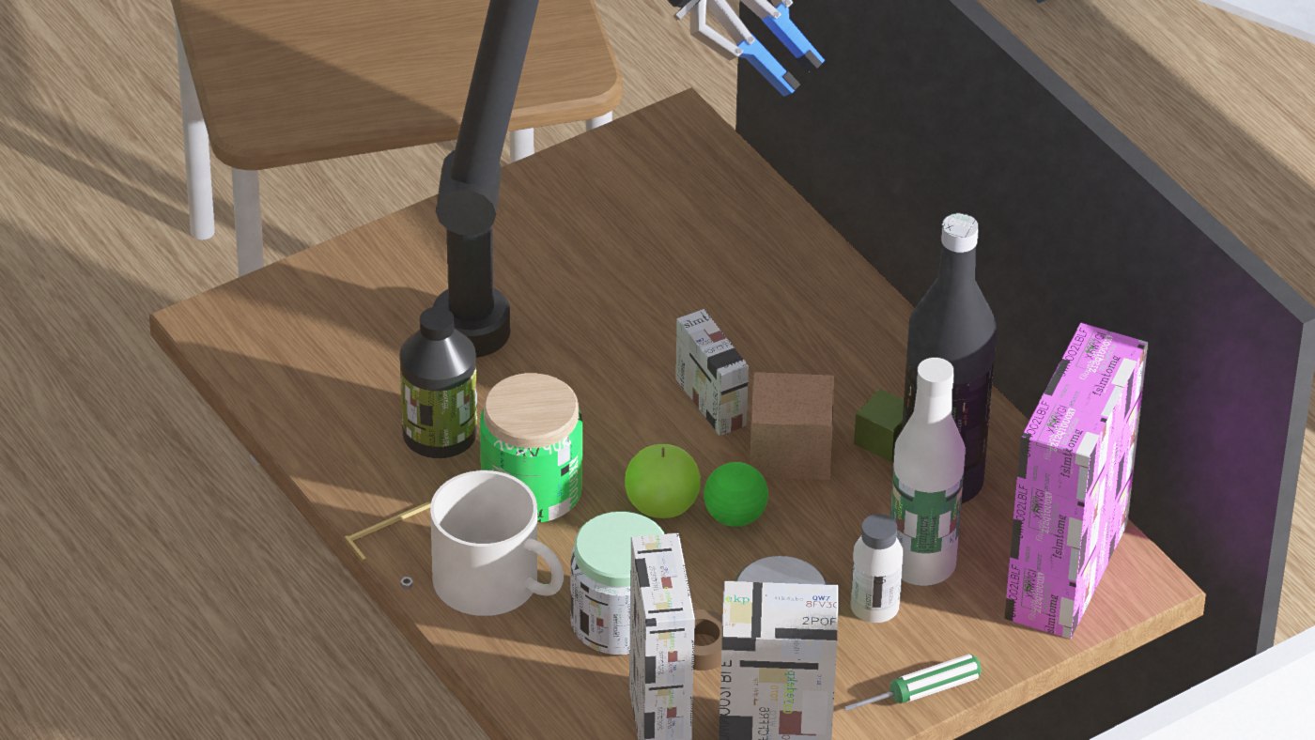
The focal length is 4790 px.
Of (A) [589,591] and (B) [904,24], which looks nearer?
(A) [589,591]

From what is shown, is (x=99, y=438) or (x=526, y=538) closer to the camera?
(x=526, y=538)

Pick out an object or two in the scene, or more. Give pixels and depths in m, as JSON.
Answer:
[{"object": "box", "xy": [778, 661], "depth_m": 3.915}, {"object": "jar", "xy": [535, 439], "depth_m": 4.145}]

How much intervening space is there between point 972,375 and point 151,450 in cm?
143.1

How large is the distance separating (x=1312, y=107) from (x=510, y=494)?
1881 millimetres

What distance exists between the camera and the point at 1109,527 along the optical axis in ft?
13.613

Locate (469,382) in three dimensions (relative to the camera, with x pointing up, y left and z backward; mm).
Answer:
(-11, 166, -4232)

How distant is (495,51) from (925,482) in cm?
52.5

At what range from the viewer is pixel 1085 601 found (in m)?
4.139

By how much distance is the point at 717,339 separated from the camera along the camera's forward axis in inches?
168.49

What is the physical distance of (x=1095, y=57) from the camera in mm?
5802

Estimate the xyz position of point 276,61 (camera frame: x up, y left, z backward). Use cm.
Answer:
(32.6, 40.3, -506.6)

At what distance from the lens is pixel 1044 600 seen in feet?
13.469

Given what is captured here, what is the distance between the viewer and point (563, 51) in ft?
16.680

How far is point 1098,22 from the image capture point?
585.1cm

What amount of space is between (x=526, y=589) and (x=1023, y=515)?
0.438 m

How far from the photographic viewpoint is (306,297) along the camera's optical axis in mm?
4426

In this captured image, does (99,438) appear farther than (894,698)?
Yes
